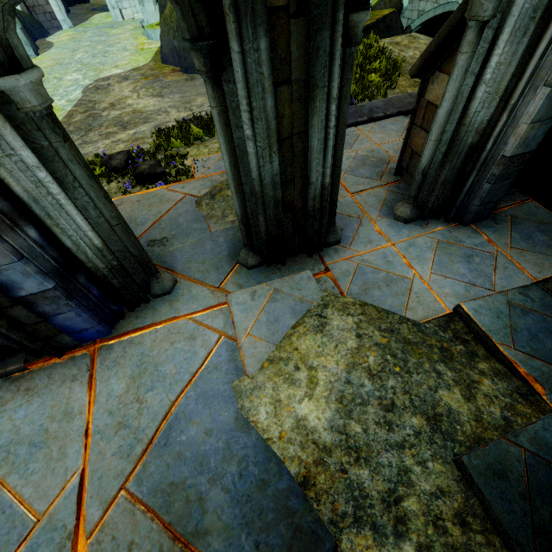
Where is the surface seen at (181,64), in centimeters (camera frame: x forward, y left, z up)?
(966, 331, 741)

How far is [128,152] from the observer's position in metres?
5.58

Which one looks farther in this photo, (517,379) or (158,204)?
(158,204)

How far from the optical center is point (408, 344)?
255 cm

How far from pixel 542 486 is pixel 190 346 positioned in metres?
2.86

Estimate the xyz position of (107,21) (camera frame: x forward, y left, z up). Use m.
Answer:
(17.70, 10.82, 16.29)

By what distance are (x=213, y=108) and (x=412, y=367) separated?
2628 mm

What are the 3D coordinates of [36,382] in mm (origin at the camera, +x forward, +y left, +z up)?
(2754, 2388, -1063)

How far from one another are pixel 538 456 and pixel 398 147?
15.3 ft

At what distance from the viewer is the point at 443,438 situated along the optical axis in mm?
1957

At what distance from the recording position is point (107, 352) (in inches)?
114

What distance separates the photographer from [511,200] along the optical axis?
12.5ft

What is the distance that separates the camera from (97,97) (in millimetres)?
8906

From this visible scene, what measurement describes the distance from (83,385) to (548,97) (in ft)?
16.6

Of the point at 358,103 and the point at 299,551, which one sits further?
the point at 358,103

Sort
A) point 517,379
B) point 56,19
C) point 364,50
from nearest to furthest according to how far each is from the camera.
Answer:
point 517,379 → point 364,50 → point 56,19

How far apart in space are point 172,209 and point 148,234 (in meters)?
0.59

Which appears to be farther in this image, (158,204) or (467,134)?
(158,204)

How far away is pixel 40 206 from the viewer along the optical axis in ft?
6.69

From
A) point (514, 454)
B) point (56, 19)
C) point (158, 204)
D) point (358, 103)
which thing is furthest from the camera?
point (56, 19)

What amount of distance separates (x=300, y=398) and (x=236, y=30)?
2657mm

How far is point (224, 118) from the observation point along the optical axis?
2141 millimetres

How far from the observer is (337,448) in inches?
81.9
